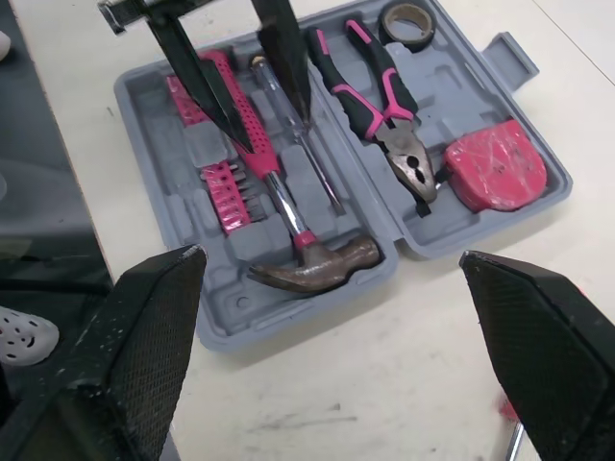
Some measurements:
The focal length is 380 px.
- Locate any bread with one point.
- no bread in view
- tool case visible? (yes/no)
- yes
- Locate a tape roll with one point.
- (407, 18)
